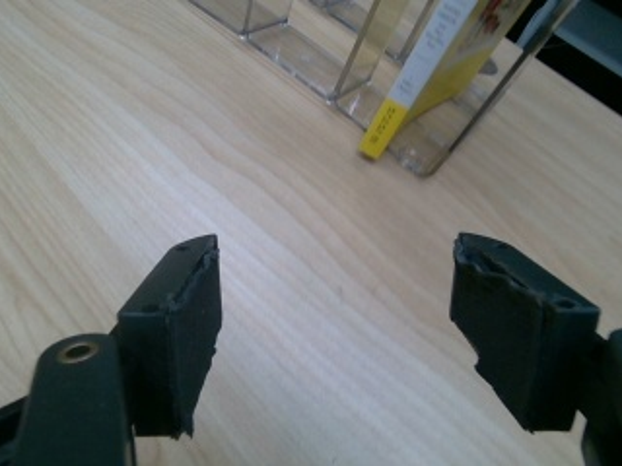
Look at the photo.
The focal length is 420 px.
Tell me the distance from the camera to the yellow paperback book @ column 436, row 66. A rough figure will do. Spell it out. twenty-one centimetres
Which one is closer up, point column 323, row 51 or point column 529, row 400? point column 529, row 400
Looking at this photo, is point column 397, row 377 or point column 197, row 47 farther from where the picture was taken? point column 197, row 47
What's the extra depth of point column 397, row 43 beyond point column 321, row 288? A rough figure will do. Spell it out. fifteen centimetres
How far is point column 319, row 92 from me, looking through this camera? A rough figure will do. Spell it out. twenty-eight centimetres
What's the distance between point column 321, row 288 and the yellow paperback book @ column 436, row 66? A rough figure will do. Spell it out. twelve centimetres
